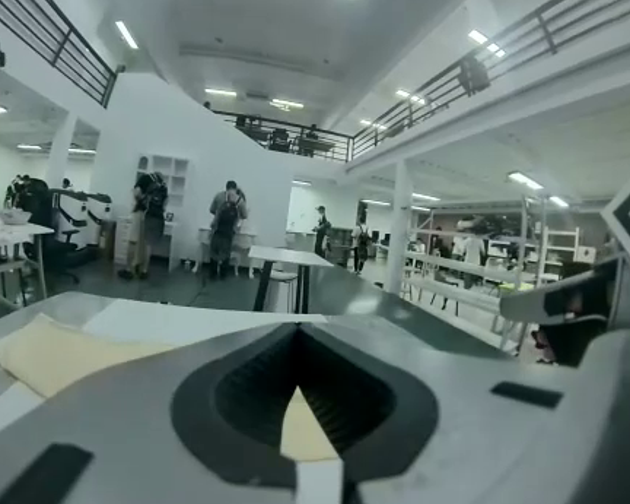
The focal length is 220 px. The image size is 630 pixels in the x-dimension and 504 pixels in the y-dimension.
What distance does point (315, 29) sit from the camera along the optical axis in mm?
3826

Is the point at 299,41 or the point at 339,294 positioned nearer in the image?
the point at 339,294

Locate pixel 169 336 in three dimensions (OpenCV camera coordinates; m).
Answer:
(-0.366, 0.233, 0.498)

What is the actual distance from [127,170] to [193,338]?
4228mm

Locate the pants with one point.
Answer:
(57, 351)

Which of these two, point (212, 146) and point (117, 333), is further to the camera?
point (212, 146)

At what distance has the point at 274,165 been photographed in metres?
3.852

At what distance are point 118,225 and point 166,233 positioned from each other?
0.896m

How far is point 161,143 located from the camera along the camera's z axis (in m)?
3.080

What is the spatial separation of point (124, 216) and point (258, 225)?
8.111 feet

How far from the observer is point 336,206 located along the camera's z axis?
6742 millimetres

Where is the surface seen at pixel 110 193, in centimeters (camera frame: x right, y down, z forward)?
(-369.9, -91.4, 292.9)

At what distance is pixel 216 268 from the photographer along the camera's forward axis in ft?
11.550

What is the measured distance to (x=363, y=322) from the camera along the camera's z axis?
0.814 m

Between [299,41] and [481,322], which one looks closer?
[481,322]

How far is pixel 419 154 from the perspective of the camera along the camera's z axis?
125.95 inches

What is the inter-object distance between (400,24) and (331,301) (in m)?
5.903

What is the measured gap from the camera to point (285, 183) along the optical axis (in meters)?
3.972
